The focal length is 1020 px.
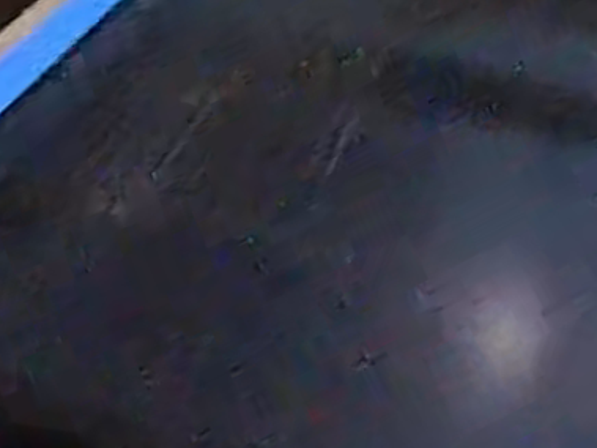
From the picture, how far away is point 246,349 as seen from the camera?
1011mm

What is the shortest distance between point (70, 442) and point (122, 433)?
5.4 centimetres

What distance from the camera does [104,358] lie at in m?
1.028

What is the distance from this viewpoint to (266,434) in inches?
40.05

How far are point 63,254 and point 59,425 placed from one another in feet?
0.574

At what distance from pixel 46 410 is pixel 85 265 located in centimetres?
15.3

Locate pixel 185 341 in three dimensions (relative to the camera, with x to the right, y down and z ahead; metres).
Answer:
(-0.114, 0.117, 1.017)

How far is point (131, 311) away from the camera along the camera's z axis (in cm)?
102.5

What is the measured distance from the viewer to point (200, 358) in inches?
39.99

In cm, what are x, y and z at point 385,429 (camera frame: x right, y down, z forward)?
(8.3, 19.9, 99.9)

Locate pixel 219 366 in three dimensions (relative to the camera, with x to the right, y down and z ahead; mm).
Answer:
(-79, 142, 1014)

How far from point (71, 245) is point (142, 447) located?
221 mm

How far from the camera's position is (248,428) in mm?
1018

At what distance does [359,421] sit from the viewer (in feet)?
3.297

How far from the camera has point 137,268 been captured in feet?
3.359

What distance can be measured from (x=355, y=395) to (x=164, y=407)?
0.638 ft

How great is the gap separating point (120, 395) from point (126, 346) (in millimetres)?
51

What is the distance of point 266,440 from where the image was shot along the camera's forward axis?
1021 mm
